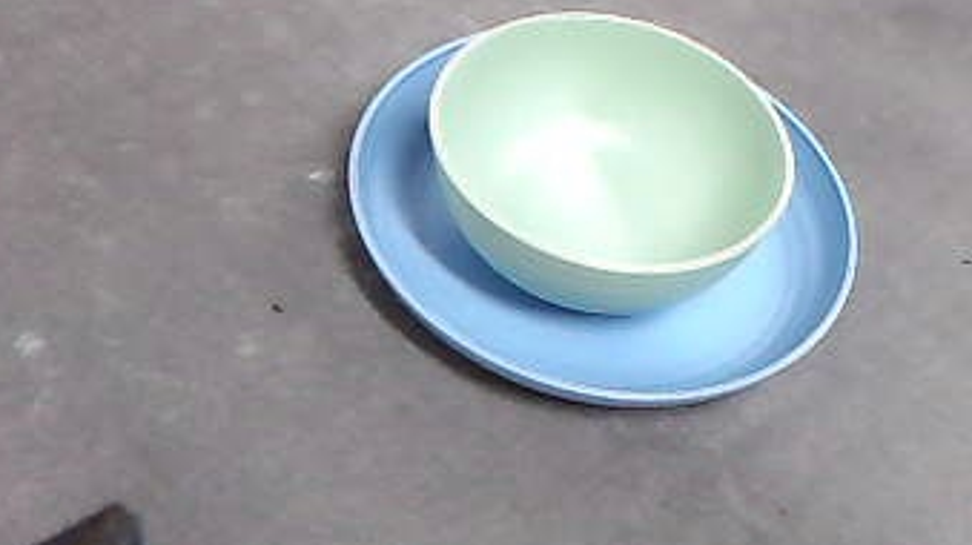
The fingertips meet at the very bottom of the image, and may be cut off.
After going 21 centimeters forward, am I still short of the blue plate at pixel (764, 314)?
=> Yes.
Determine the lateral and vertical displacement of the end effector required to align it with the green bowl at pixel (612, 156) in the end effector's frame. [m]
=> Left 0.009 meters, then down 0.095 meters.
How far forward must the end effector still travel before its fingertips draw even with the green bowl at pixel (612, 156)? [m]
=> 0.419 meters.
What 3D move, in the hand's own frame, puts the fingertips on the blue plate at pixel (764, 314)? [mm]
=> Right 51 millimeters, then down 138 millimeters, then forward 353 millimeters.
